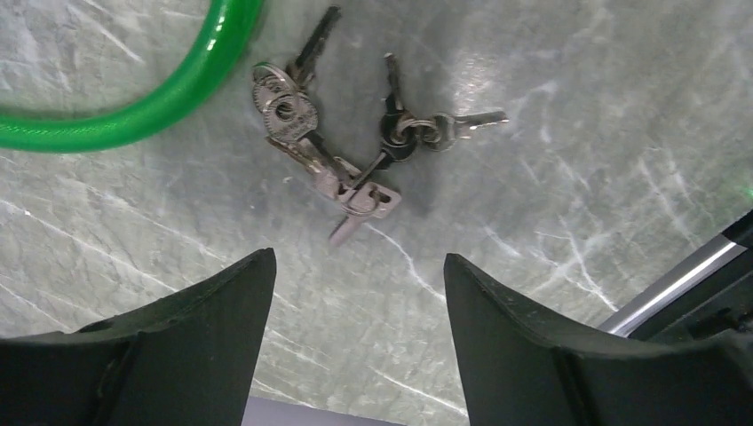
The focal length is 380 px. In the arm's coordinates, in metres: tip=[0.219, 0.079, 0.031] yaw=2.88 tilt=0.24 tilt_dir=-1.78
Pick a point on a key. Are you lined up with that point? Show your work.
Key: at (455, 128)
Where the gripper would land: (363, 218)
Error right in the picture ≈ 0.035 m
Error up in the picture ≈ 0.043 m
Picture right, in the arm's axes = (cos(yaw), sin(yaw)) = (cos(2.88), sin(2.88)) = (-0.966, 0.259)
Picture up, in the arm's axes = (-sin(yaw), cos(yaw)) = (-0.259, -0.966)
Move = error right × picture right + error up × picture up = 0.035 × (-0.966, 0.259) + 0.043 × (-0.259, -0.966) = (-0.045, -0.032) m
Target = tip + move = (0.219, 0.079) + (-0.045, -0.032) = (0.174, 0.047) m
Distance to move = √((-0.045)² + (-0.032)²) = 0.055 m
Lined up (within 0.02 m)? 0.055 ≥ 0.02, so no
